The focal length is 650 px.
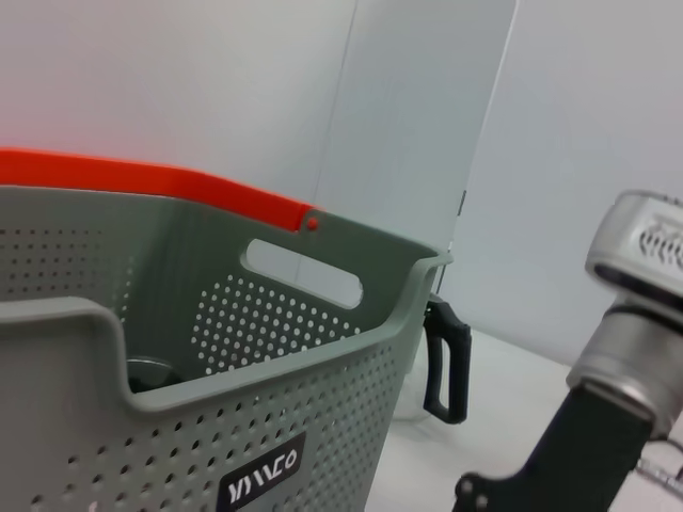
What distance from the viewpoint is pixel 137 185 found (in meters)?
0.492

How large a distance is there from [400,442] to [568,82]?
60.9 centimetres

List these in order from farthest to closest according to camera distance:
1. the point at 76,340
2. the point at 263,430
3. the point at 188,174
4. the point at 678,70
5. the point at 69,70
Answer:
1. the point at 678,70
2. the point at 188,174
3. the point at 69,70
4. the point at 263,430
5. the point at 76,340

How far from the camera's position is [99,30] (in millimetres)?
452

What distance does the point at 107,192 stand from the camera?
0.472 m

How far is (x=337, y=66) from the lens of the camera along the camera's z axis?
0.669 metres

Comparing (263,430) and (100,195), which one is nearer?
(263,430)

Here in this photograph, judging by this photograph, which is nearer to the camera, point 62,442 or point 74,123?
point 62,442

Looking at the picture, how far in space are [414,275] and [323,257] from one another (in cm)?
13.0

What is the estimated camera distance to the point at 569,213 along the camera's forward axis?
3.080 feet

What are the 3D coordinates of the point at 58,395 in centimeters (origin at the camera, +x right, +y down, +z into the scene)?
(-7.7, 3.8, 18.4)

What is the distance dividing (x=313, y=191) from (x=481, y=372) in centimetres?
31.6

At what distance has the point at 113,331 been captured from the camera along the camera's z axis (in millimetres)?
183

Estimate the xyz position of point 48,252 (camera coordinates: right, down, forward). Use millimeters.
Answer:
(-196, -5, 449)

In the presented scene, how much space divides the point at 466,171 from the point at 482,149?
0.130ft

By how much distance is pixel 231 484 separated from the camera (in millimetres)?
265

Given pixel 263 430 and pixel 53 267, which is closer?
pixel 263 430

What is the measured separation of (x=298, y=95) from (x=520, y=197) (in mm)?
466

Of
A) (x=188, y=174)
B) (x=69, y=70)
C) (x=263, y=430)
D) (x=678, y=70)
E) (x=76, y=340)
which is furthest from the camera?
(x=678, y=70)

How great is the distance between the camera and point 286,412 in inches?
11.21

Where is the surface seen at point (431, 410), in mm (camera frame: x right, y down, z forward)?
(90, 140, 606)

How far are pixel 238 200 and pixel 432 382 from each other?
0.839 ft

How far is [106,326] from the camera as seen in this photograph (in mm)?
181
